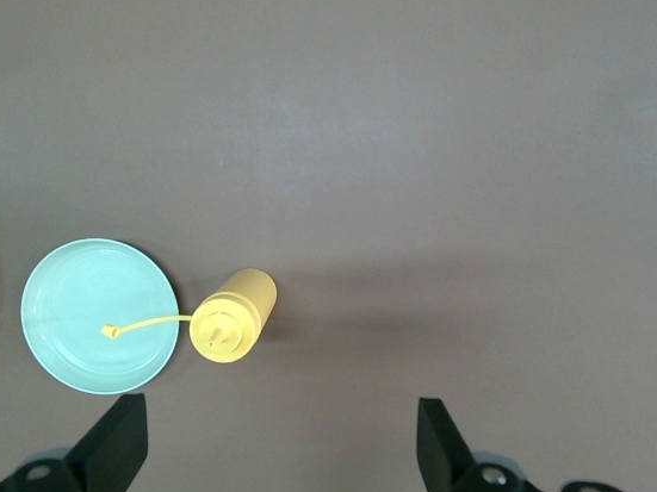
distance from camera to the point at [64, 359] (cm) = 58.0
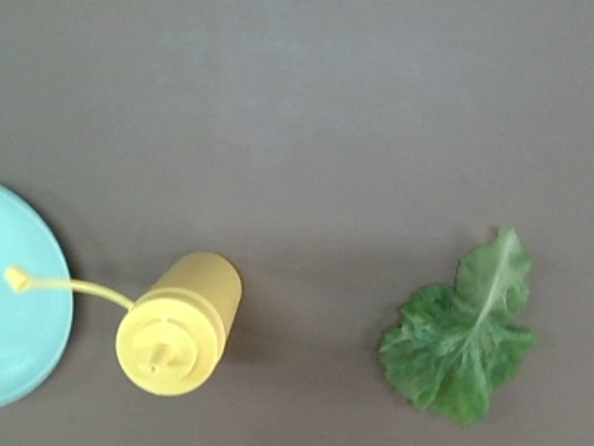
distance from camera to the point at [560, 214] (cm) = 52.1
